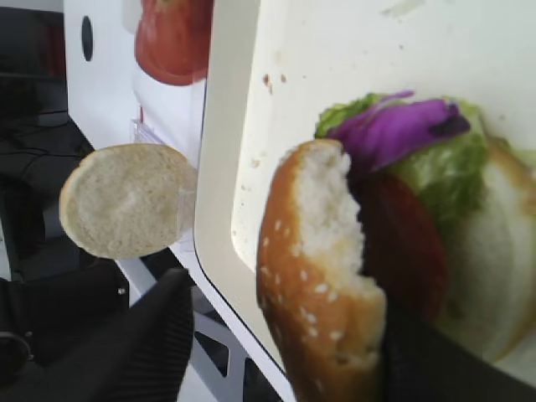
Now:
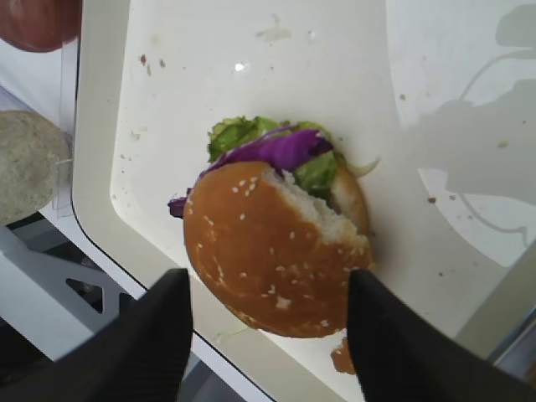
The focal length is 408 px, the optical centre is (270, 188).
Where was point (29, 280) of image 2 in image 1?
hidden
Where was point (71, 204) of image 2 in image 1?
[193, 240]
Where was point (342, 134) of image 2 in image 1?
[504, 110]
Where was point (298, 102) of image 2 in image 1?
[437, 81]
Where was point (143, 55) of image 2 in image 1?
[266, 75]
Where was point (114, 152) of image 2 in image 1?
[236, 184]
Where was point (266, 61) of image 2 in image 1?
[394, 41]
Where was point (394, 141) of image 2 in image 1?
out of view
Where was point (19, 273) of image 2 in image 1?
hidden
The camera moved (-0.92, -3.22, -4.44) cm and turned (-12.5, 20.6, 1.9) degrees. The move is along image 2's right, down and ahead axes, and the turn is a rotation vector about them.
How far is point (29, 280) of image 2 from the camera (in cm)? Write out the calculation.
Match in image 1: hidden, so can't triangulate
Depth ~ 40.9 cm
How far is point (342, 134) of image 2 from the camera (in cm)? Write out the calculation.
Match in image 1: (504, 110)
Lens distortion: small
Without the rotation = (504, 110) rotated by (12.5, -20.6, -1.9) degrees = (341, 23)
Shift in y = 23 - 134 = -111 px
Pixels from centre = 23 - 188 = -165 px
Depth = (focal length * move down - pixels from centre * move ahead) / shift = (408 * (-3.22) - (-165) * (-4.44)) / (-111) = (-1313.76 - 732.6) / (-111) = -2046.36 / (-111) = 18.4 cm
